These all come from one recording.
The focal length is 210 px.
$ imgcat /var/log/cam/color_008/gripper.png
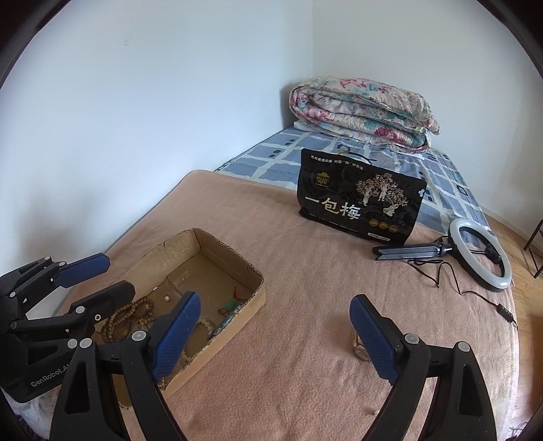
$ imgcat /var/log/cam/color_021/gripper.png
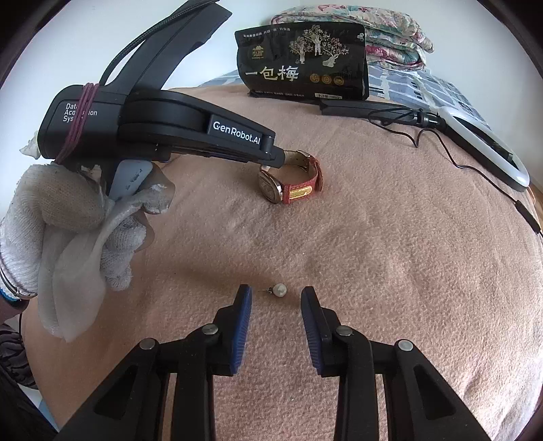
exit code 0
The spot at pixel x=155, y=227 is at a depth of 7.2 inches.
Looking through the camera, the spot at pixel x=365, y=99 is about 10.8 inches away.
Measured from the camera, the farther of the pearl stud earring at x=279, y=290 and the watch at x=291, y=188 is the watch.
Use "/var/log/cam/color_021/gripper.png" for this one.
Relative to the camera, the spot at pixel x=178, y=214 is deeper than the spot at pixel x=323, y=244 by 1.4 inches.
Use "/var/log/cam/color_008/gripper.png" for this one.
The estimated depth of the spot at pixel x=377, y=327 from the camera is 3.2 inches.
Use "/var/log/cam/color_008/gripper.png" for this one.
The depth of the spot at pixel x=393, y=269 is 13.3 inches.
